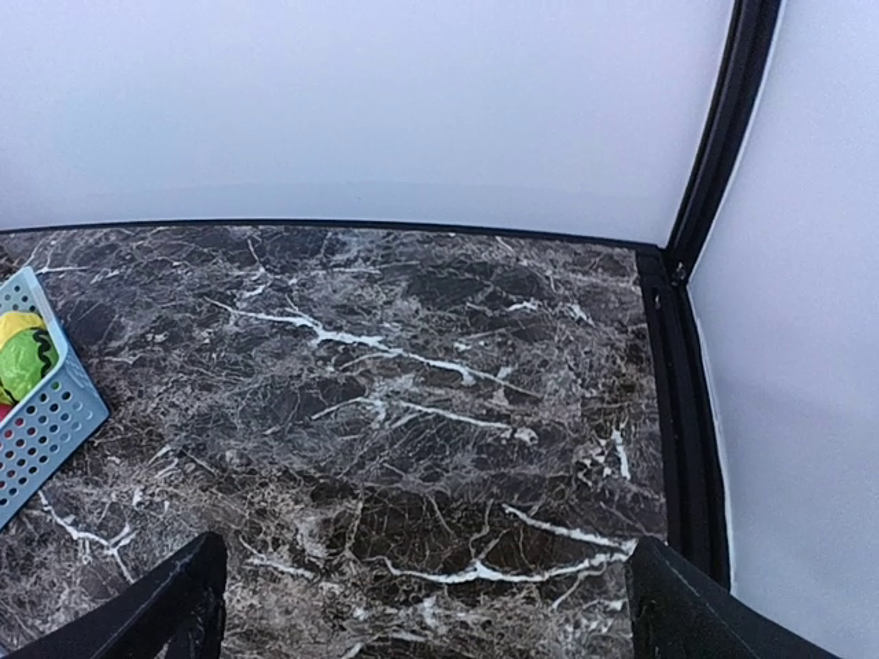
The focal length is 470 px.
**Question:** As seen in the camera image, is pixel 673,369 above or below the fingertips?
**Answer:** Above

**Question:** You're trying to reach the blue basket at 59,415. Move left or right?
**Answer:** Left

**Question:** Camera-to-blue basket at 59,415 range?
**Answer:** ~300 millimetres

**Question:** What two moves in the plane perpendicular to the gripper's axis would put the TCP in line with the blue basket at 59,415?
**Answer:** 301 millimetres left, then 105 millimetres down

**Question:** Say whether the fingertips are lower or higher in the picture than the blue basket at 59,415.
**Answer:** Lower

